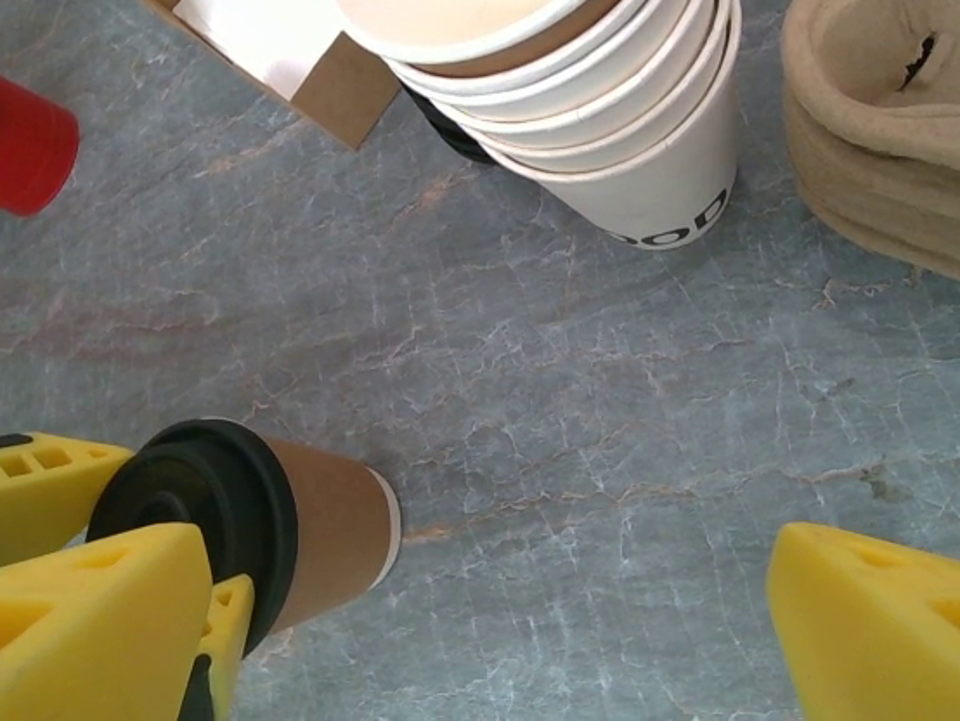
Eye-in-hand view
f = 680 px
Would the cup mostly fit inside a crop of the image's right half?
=> no
Would shoving the cup leftward bring it closer to the middle of the picture?
=> no
If this photo were mirrored side-to-side, on which side of centre would the black lid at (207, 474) be: left or right?
=> right
